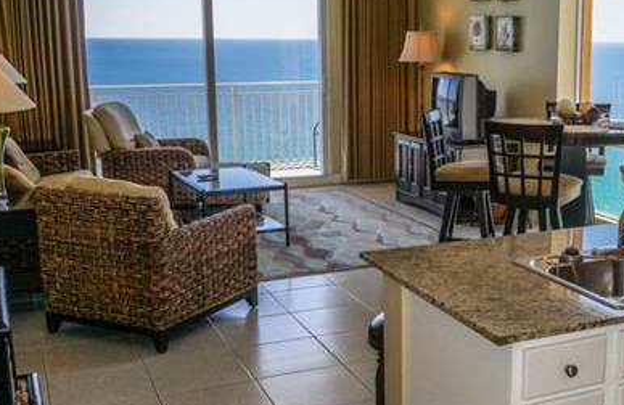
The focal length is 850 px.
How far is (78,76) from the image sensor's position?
8059 mm

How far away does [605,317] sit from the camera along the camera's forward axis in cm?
203

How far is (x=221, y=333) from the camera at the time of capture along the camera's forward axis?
4.57 meters

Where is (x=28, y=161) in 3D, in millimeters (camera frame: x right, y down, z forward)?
(-2005, -291, 6466)

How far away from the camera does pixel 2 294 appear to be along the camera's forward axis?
6.11ft

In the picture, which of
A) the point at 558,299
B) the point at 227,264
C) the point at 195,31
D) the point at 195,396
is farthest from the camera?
the point at 195,31

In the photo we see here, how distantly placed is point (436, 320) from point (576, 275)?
20.3 inches

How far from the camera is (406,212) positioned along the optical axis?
7451 millimetres

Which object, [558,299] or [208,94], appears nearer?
[558,299]

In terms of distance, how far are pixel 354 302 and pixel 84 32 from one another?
4.38 m

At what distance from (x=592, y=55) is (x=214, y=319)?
12.4 feet

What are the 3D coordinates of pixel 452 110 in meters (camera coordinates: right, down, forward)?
(1.24, -0.82, 7.40)

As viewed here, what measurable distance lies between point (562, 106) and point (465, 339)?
3156mm

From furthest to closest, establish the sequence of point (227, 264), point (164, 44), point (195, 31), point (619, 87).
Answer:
point (164, 44) → point (195, 31) → point (619, 87) → point (227, 264)

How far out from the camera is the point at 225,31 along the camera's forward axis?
8618mm

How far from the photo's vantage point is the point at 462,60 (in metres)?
8.14

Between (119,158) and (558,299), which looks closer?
(558,299)

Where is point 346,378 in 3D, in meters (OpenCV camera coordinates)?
(0.16, 0.81, 3.89)

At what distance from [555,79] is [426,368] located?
4.80m

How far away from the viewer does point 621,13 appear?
6.22 meters

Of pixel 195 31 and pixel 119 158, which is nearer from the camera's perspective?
pixel 119 158

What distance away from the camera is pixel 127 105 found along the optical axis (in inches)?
328

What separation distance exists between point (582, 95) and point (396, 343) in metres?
4.75
